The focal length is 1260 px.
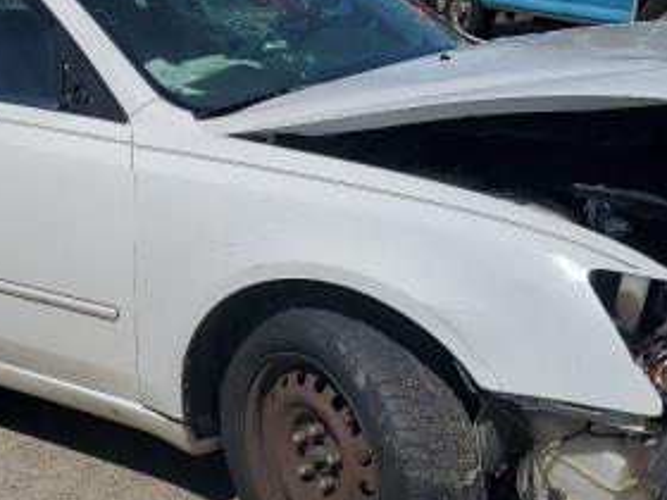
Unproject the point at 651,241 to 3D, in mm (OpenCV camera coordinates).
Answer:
(745, -20, 3028)

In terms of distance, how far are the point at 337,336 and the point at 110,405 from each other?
0.79 m

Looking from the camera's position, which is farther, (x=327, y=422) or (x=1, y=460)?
(x=1, y=460)

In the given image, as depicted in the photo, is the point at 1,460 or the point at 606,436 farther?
the point at 1,460

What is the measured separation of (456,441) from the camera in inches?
105

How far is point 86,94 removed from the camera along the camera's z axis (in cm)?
313

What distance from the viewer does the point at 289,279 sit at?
9.19 feet

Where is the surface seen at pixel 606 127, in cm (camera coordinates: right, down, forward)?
(69, -31, 324)

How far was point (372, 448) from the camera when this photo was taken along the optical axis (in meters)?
2.70

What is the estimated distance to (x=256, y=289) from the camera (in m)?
2.89

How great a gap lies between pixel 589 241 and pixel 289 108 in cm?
83

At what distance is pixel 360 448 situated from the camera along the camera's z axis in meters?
2.78

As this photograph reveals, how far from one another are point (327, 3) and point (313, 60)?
0.39m

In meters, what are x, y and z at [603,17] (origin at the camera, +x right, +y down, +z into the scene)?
(2.08, -1.80, 9.90)

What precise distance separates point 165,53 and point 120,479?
1.23 meters

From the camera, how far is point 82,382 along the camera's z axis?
3.24 metres

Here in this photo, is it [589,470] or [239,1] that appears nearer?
[589,470]

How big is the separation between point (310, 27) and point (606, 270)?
1511 millimetres

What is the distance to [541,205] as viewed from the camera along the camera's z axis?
2.92m

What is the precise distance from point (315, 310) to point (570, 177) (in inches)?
34.5

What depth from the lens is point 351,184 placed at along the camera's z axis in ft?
8.97
